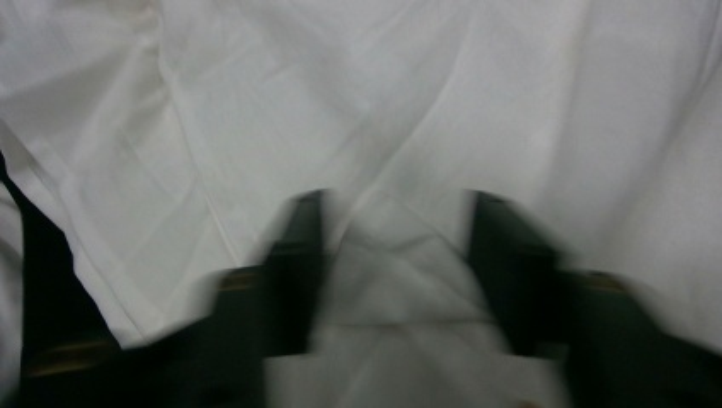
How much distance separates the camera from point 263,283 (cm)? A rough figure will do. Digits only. 7
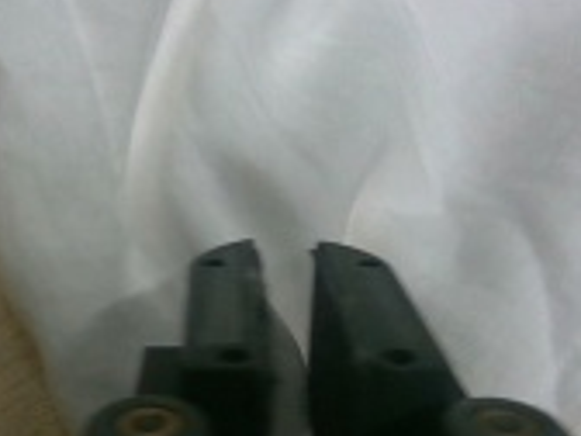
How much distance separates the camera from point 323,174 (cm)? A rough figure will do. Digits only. 12
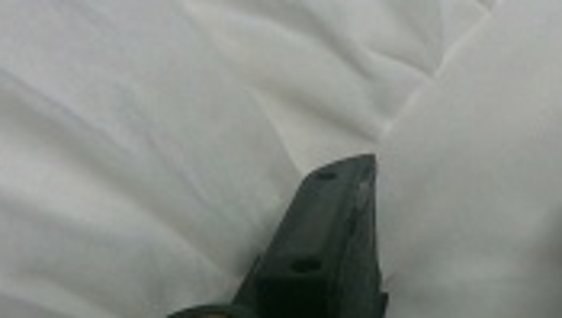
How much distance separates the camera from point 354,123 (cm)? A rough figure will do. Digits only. 14
